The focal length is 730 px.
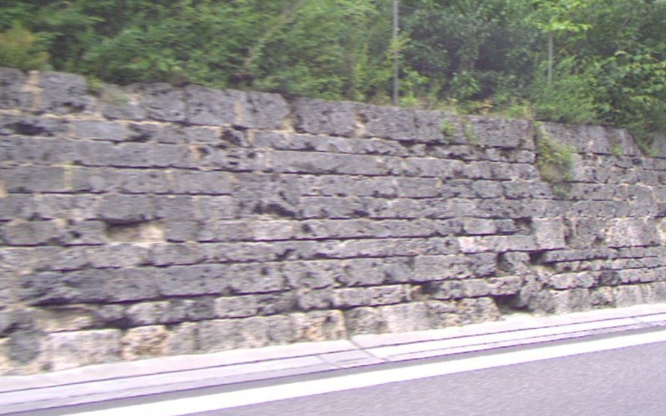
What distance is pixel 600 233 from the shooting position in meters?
9.61

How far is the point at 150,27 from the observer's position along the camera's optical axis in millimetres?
6474

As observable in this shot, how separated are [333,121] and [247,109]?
3.27 ft

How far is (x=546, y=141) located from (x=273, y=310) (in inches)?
177

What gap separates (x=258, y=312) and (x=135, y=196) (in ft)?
4.81

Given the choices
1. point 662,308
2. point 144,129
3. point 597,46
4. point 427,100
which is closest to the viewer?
point 144,129

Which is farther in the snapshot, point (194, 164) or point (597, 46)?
point (597, 46)

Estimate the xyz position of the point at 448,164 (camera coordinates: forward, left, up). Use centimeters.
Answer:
(827, -127, 47)

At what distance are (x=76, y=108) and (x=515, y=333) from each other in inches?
187

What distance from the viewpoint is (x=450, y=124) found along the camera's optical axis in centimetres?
837

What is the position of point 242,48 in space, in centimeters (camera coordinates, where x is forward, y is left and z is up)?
(743, 94, 158)

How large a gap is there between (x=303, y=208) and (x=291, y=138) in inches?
25.9

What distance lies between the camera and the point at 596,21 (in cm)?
1062

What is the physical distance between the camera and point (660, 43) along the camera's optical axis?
36.0 ft

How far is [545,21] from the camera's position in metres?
9.59

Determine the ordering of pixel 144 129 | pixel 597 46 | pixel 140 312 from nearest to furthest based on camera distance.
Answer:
1. pixel 140 312
2. pixel 144 129
3. pixel 597 46

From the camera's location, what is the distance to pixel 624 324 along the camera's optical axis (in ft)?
26.8

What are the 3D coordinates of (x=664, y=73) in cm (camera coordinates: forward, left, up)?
(1093, -475, 187)

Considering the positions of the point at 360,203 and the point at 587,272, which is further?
the point at 587,272

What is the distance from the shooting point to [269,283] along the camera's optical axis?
659cm

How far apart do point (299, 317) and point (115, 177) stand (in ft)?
6.73

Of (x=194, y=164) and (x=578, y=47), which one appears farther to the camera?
(x=578, y=47)

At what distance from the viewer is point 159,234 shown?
601cm
